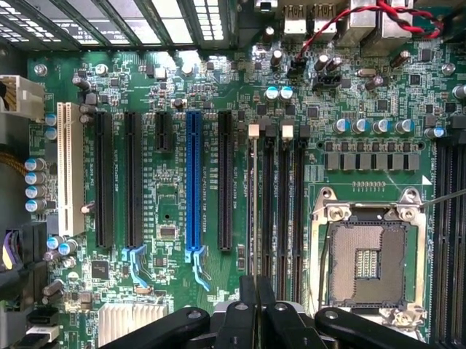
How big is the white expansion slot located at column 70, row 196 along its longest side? About 8.5 cm.
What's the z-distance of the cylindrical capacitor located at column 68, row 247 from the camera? About 19.0 cm.
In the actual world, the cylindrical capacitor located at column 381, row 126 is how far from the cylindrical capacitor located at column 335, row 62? About 5.0 cm.
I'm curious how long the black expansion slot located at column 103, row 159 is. About 8.9 cm.
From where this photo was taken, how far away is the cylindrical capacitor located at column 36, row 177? About 18.8 cm.
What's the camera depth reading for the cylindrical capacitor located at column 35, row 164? About 18.8 cm.
